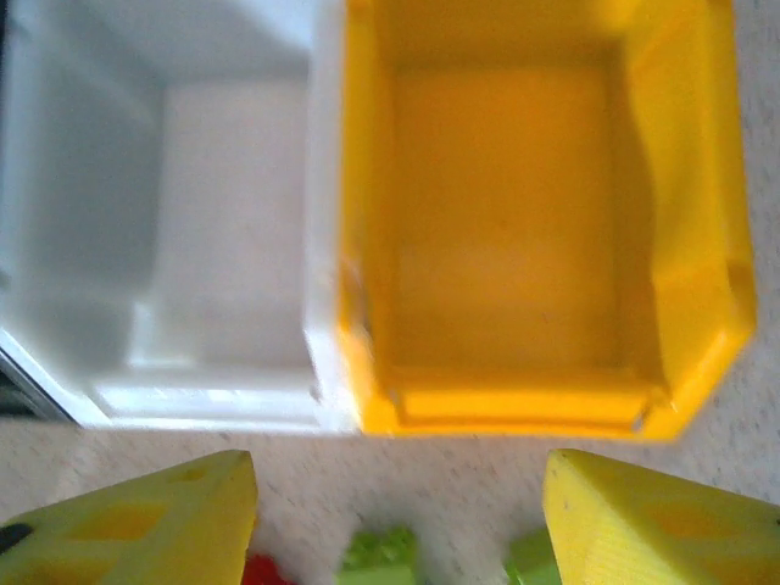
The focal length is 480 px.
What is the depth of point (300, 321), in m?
0.225
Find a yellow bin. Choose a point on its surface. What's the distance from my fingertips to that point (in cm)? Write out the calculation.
Where the fingertips would meet: at (398, 474), depth: about 9.3 cm
Yellow bin: at (536, 219), depth: about 21.7 cm
Forward = object depth - fingertip depth = 21.7 - 9.3 = 12.4 cm
Right of the fingertips: about 6.5 cm
Down from the fingertips: about -7.0 cm
Straight-line distance = sqrt(forward^2 + right^2 + down^2) = sqrt(12.4^2 + 6.5^2 + (-7.0)^2) = 15.7 cm
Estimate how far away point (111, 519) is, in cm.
7.0
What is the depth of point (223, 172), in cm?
23.6
